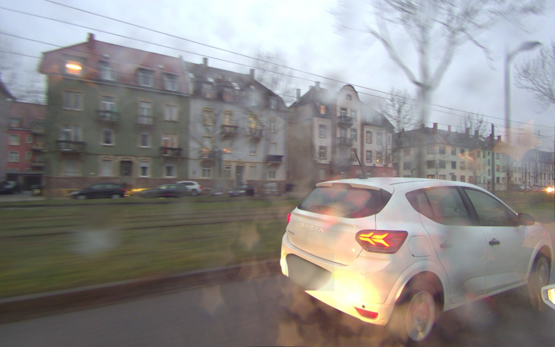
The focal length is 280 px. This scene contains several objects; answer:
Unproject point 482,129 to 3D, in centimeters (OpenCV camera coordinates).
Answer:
(2246, -488, 3158)

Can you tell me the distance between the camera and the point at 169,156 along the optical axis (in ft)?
115

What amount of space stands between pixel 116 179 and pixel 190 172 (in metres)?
8.28

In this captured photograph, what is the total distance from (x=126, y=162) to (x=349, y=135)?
34983 mm

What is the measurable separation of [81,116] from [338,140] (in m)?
36.2

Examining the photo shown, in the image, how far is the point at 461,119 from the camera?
1247 inches

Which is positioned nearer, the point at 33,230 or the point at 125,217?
the point at 33,230

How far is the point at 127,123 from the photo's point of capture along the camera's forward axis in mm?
32914

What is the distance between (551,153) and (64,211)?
62.1 meters

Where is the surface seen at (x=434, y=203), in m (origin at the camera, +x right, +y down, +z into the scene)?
(1.59, 0.28, 2.92)

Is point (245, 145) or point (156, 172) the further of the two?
point (245, 145)

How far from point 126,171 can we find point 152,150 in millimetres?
4048

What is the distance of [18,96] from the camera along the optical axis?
12087 millimetres

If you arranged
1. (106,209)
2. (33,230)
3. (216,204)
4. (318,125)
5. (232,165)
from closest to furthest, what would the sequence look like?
1. (33,230)
2. (106,209)
3. (216,204)
4. (232,165)
5. (318,125)

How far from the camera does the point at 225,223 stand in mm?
8089

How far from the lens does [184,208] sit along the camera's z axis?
12431mm

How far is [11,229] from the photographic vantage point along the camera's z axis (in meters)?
7.08

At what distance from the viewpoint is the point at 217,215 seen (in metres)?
10.2

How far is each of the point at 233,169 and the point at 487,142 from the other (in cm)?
3060

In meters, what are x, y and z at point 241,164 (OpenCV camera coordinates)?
(-5.52, -1.57, 41.23)

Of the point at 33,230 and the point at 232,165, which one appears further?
the point at 232,165

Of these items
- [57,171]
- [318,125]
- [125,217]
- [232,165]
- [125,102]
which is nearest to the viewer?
[125,217]

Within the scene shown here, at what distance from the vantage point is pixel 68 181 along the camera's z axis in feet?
98.6
